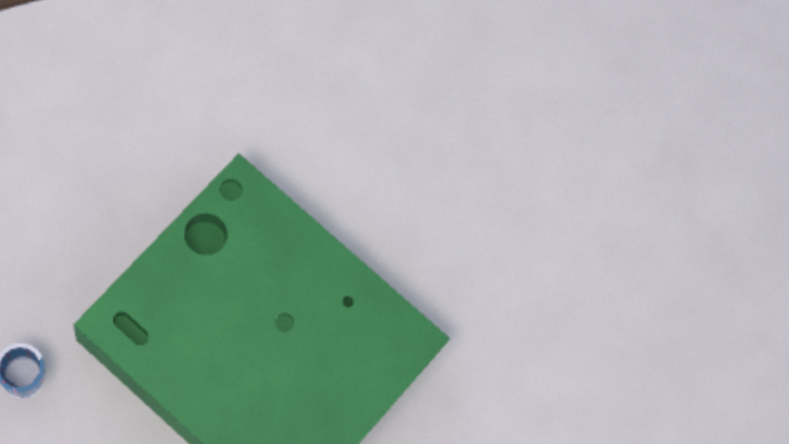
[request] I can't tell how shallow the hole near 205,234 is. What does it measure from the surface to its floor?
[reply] 2.4cm
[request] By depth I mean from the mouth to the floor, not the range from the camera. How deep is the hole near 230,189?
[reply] 0.7cm
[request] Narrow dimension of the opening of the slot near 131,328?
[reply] 1.3cm
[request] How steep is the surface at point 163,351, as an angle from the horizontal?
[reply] 0 deg
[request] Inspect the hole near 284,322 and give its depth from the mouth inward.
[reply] 0.6cm
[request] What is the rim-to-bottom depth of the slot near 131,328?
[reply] 1.5cm
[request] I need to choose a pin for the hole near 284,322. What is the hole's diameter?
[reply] 1.4cm
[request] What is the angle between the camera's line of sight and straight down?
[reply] 18 deg
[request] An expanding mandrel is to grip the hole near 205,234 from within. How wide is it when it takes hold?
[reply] 3.2cm
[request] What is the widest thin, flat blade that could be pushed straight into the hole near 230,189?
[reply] 1.7cm
